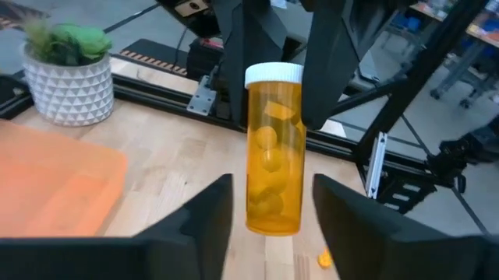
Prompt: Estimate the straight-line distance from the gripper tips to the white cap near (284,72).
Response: 1.9 in

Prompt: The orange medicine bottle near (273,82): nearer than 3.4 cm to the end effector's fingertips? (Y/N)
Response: N

